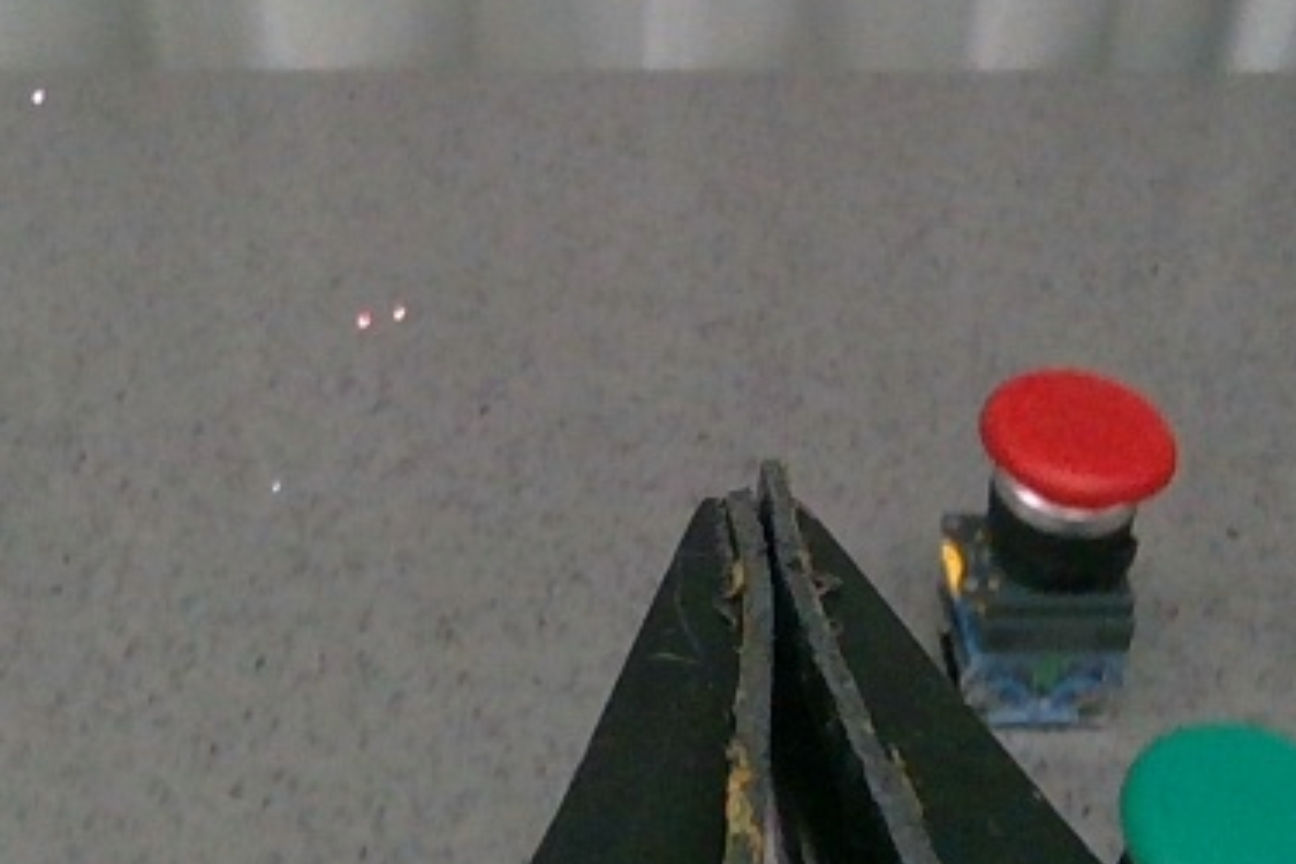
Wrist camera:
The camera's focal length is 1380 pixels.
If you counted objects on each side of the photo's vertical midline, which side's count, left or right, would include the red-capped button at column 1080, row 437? right
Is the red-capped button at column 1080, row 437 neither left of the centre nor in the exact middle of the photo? yes
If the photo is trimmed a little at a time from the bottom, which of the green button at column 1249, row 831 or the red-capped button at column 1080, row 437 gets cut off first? the green button
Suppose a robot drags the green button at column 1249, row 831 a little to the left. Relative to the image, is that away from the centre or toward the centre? toward the centre
